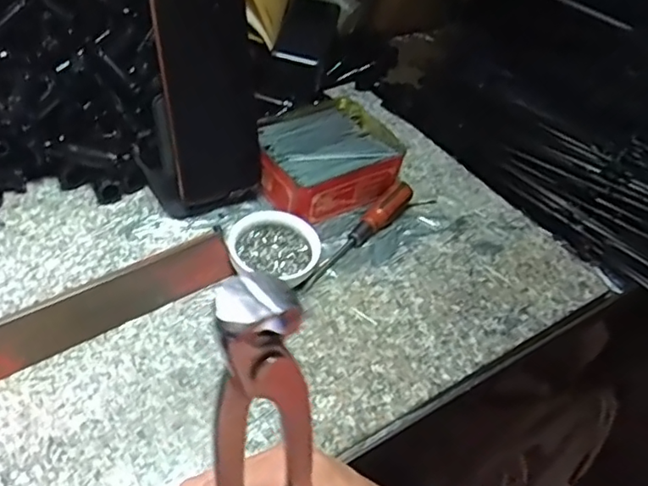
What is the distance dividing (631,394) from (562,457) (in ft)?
1.111

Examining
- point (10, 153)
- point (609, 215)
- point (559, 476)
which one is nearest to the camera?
point (10, 153)

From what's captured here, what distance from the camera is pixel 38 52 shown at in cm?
51.4

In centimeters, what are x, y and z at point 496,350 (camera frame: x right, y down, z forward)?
(13.1, 8.5, 47.4)

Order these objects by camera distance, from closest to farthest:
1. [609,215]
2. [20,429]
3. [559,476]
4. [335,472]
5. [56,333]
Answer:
[335,472] < [20,429] < [56,333] < [609,215] < [559,476]

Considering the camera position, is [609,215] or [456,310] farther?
[609,215]

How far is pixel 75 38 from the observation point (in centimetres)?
55.9

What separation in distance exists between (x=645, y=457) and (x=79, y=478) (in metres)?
1.231

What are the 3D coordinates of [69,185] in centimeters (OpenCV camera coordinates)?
(-23.0, -5.3, 50.7)

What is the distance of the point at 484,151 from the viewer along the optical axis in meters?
0.640

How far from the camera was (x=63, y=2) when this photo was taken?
560 millimetres

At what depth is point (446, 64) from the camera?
720 millimetres

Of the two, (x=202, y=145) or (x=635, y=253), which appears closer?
(x=202, y=145)

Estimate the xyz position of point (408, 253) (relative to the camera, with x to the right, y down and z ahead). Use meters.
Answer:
(0.071, 0.011, 0.531)

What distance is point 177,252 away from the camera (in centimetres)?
46.1

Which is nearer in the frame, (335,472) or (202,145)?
(335,472)

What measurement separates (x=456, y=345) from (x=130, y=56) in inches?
16.48

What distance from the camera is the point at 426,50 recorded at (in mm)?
793

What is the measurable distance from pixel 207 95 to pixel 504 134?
0.319 metres

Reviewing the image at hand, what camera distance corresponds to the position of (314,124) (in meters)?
0.582

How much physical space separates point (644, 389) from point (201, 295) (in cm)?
99.6

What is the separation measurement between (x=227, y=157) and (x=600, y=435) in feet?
2.324

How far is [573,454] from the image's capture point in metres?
0.906
